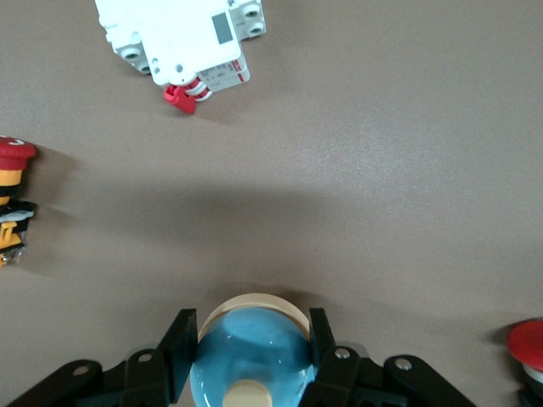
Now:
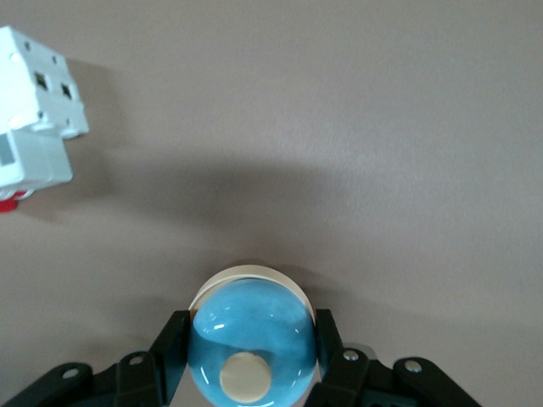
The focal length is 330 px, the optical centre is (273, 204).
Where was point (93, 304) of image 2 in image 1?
[272, 203]
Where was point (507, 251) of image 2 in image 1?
out of view
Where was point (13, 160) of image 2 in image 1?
[231, 38]
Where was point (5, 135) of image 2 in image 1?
[224, 14]
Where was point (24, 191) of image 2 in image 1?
[208, 89]
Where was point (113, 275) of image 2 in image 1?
[292, 172]
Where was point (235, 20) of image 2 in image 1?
out of view
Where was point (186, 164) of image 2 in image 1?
[365, 57]
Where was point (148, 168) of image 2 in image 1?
[327, 63]
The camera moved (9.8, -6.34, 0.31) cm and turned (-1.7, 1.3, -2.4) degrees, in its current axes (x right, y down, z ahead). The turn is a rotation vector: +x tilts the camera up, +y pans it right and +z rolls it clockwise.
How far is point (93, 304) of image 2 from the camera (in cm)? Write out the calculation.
In image 1: (272, 203)
Lens distortion: small
With the camera's turn undone = (272, 203) rotated by (1.7, -1.3, 2.4) degrees = (265, 193)
Shift in x = 265 - 93 = 172 px
Pixels from centre = 265 - 273 = -8 px
Depth = (focal length * move right - pixels from centre * move ahead) / shift = (330 * 9.8 - (-8) * 0.31) / 172 = (3234 - (-2.48)) / 172 = 3236.48 / 172 = 18.8 cm
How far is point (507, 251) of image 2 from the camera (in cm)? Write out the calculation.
In image 1: out of view, so can't triangulate
Depth ~ 17.3 cm
